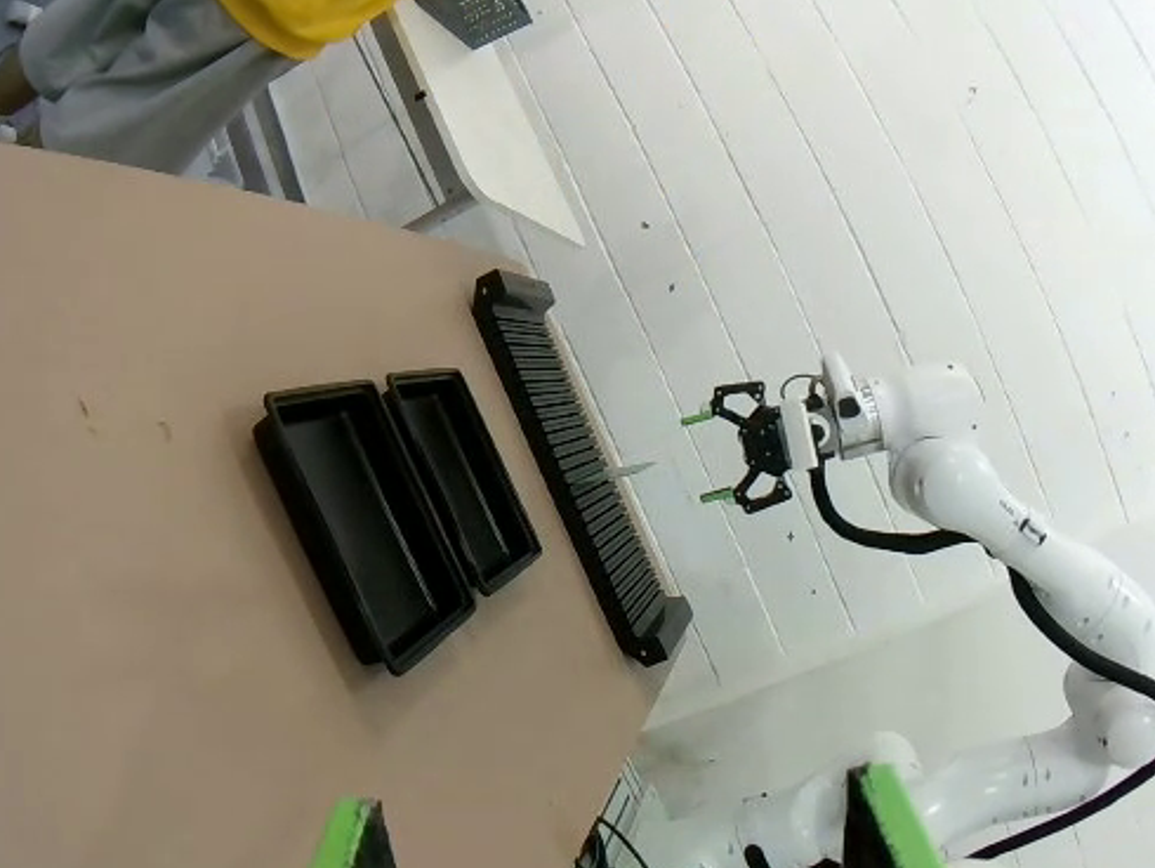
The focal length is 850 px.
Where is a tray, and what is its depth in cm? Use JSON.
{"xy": [366, 522], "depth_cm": 57.3}
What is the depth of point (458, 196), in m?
1.35
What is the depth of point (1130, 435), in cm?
180.4
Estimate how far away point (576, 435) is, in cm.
103.2
